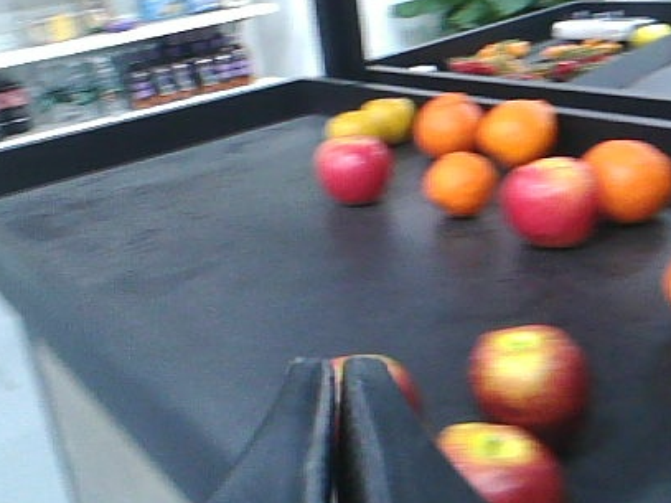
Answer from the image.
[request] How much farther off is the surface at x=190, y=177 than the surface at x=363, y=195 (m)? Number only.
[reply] 0.235
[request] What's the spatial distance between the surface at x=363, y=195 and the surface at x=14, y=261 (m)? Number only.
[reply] 0.428
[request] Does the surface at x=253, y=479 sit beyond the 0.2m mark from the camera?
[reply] No
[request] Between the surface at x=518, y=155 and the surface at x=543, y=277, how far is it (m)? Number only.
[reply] 0.319
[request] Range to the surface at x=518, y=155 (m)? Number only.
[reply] 1.084
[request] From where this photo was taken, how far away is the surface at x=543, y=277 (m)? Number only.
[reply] 0.806
